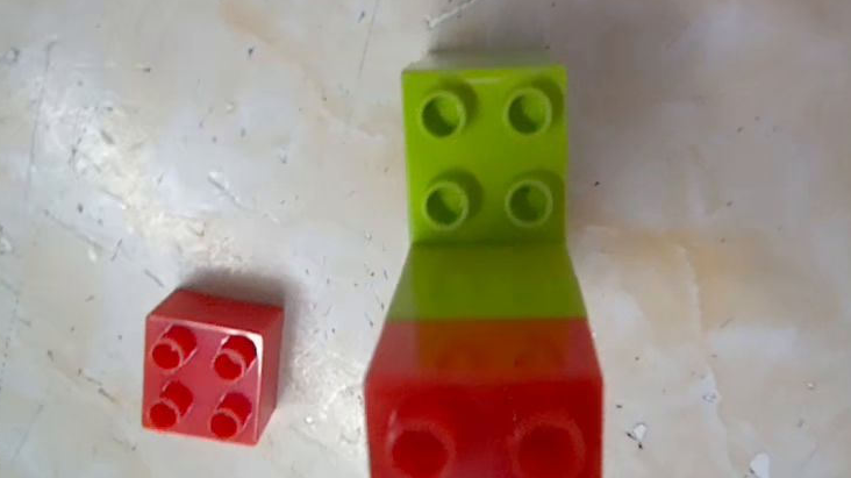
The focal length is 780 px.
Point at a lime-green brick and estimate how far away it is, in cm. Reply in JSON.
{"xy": [485, 116], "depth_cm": 15.0}
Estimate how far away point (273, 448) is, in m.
0.234
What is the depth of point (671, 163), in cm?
21.0
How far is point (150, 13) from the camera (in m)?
0.202
